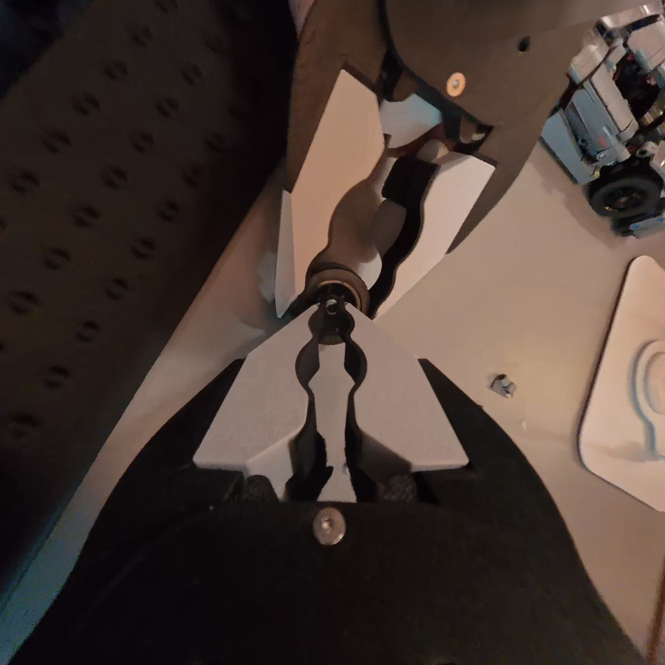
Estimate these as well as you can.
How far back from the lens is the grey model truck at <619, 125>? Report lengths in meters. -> 0.207 meters.
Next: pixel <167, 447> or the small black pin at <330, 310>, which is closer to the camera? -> Pixel <167, 447>.
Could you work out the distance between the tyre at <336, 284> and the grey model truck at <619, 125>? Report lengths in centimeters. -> 25.2 centimeters.
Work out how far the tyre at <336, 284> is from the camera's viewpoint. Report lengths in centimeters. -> 15.0 centimeters.
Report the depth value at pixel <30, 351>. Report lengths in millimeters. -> 114 millimeters.
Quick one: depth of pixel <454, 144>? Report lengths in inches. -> 4.9 inches.
